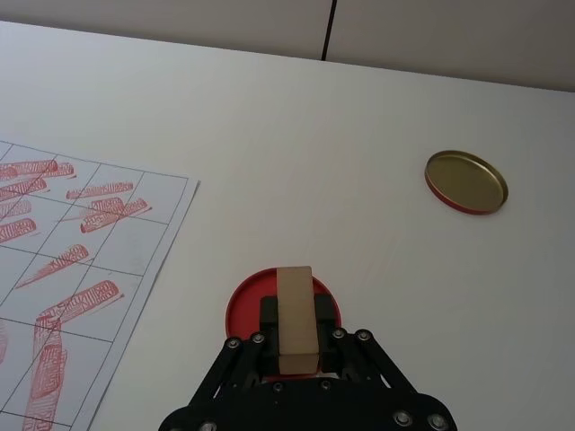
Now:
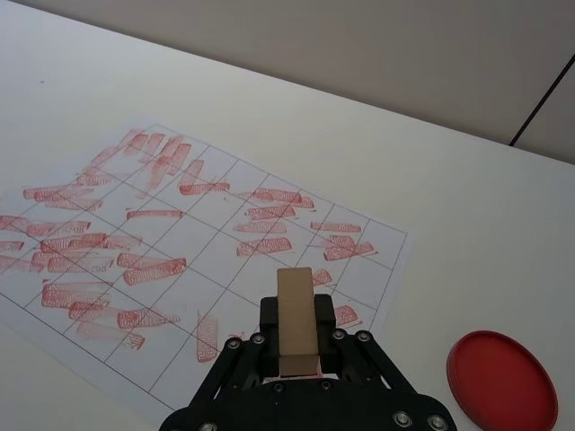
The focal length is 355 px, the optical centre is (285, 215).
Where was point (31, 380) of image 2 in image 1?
out of view
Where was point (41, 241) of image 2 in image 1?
out of view
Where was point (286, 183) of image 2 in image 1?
[38, 151]
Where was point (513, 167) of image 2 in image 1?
[321, 82]
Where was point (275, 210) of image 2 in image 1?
[18, 187]
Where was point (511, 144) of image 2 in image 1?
[322, 58]
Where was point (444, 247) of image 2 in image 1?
[235, 184]
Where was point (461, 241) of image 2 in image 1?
[255, 174]
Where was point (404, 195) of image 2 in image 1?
[192, 135]
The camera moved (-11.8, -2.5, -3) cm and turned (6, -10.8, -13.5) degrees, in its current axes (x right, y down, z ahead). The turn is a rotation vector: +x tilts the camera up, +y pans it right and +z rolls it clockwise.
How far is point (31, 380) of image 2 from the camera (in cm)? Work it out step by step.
In image 1: out of view, so can't triangulate
Depth by eye ≈ 19.7 cm
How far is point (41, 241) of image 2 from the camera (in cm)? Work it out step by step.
In image 1: out of view, so can't triangulate
Depth by eye ≈ 25.2 cm
